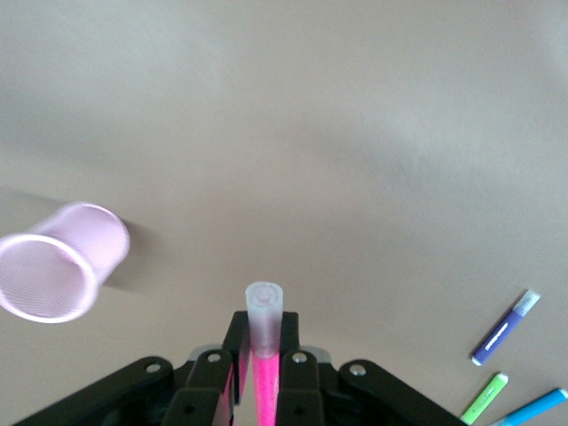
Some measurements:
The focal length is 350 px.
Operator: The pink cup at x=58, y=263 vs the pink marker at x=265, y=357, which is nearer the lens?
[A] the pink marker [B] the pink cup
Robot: [A]
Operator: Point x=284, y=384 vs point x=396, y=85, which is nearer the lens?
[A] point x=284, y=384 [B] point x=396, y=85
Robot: [A]
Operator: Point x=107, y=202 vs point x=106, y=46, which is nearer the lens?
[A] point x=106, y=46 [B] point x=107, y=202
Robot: [A]
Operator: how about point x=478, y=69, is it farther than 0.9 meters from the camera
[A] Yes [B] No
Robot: [B]
